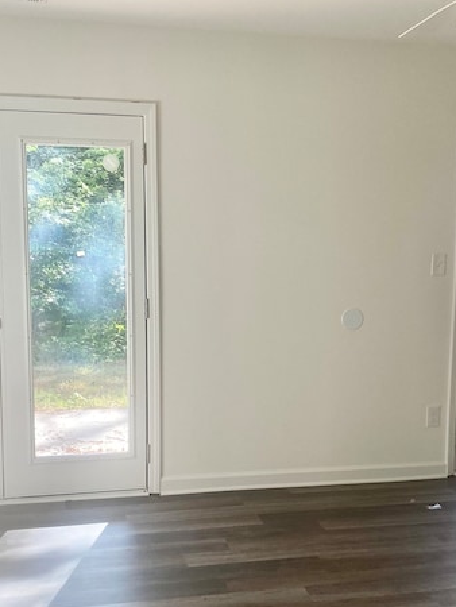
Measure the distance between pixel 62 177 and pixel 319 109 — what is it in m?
1.49

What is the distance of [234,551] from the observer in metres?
3.76

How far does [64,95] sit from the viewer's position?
4364 mm

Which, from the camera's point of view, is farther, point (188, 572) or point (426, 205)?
point (426, 205)

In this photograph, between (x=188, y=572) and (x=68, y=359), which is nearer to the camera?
(x=188, y=572)

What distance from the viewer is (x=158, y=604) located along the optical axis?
3.18 metres

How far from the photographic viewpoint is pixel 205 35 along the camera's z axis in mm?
4521

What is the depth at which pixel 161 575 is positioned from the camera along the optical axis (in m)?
3.47

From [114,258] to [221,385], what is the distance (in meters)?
0.95

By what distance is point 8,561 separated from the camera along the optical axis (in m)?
3.62

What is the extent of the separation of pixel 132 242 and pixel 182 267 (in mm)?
311

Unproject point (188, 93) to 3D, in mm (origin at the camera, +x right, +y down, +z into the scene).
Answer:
(-215, -1143, 4519)

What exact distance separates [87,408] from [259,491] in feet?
3.67

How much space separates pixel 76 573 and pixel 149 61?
8.82ft

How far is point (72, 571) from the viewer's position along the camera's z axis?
3.51 metres

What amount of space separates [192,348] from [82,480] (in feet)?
3.19

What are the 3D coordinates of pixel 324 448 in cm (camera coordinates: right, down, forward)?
(59, 88, 481)

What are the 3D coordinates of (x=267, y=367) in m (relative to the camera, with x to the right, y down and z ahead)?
(0.23, 0.38, 4.70)

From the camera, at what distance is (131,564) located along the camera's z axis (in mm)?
3585

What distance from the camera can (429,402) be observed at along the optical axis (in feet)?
16.2
